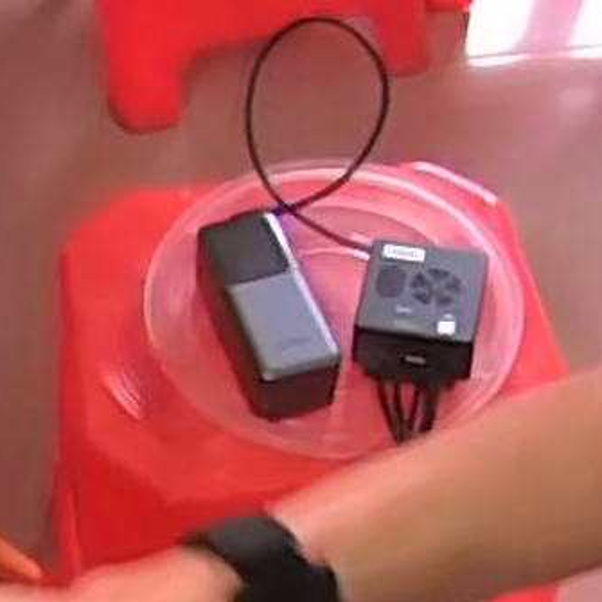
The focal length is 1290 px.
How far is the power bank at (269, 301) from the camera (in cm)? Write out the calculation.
Opposite edges: (226, 218), (306, 415)
Physical size ≈ 13.5 cm
Size in the image = √((306 - 226)² + (415 - 218)²) = 213 px
Distance = focal length · physical size / size in the image = 1290 · 13.5 / 213 = 81.8 cm
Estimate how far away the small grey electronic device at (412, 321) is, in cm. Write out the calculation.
Opposite edges: (428, 244), (413, 383)
Physical size ≈ 8.7 cm
Size in the image = √((428 - 413)² + (383 - 244)²) = 140 px
Distance = focal length · physical size / size in the image = 1290 · 8.7 / 140 = 80.2 cm
